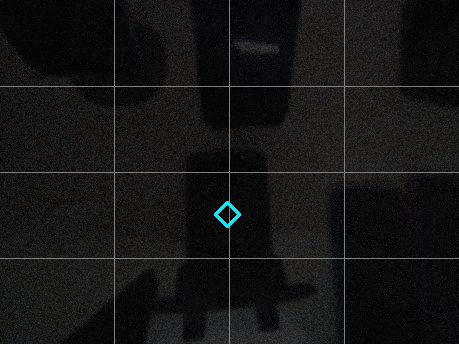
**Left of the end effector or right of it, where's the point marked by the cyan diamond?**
left

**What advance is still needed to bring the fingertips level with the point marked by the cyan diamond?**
1.1 inches

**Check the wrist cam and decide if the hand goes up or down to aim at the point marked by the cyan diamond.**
up

